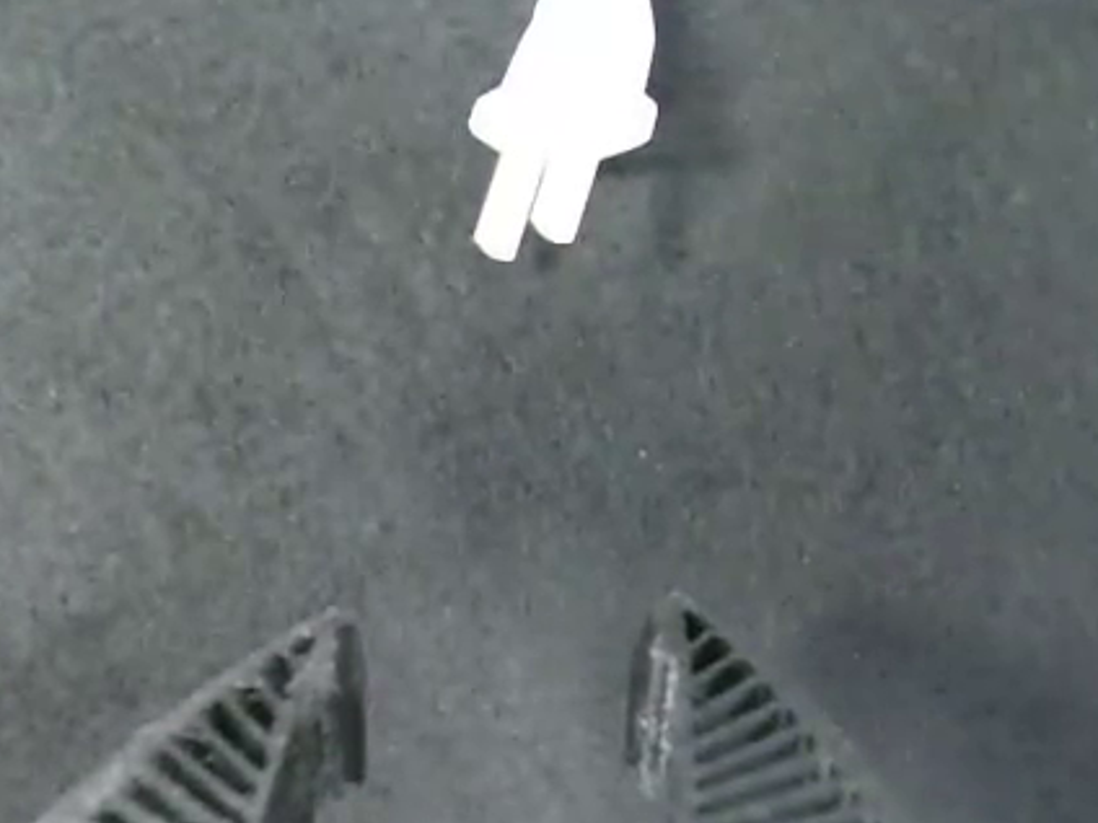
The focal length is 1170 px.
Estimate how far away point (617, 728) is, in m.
0.148
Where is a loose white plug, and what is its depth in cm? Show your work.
Location: (568, 89)
Opposite edges: (520, 42), (656, 118)
Apparent size = √((656 − 520)² + (118 − 42)²) = 156 px
True size ≈ 1.9 cm
Depth = focal length × true size ÷ apparent size = 1170 × 1.9 ÷ 156 = 14.2 cm
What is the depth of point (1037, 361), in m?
0.141
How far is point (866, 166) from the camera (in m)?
0.145
